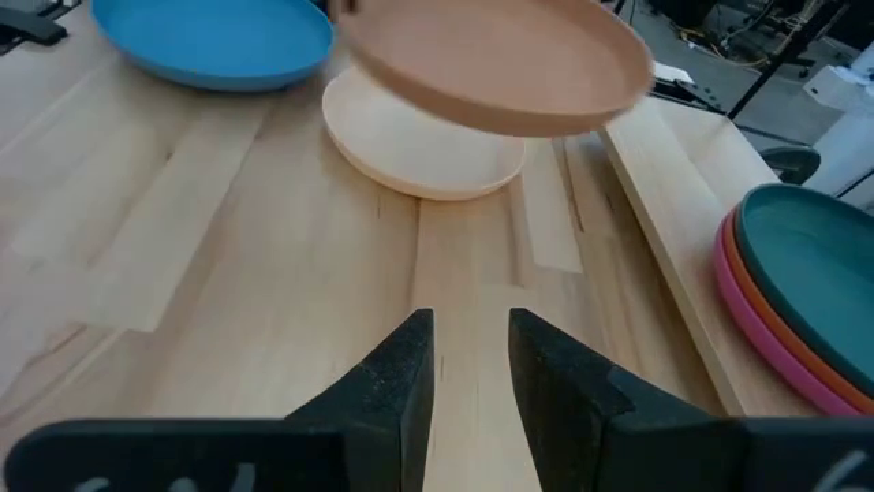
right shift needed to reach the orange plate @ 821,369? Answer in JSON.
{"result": true}

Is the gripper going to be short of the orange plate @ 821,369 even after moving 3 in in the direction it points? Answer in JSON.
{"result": true}

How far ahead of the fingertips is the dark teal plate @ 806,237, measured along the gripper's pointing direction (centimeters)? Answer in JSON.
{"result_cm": 22.5}

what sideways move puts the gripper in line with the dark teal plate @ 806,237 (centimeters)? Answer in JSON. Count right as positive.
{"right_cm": 27.9}

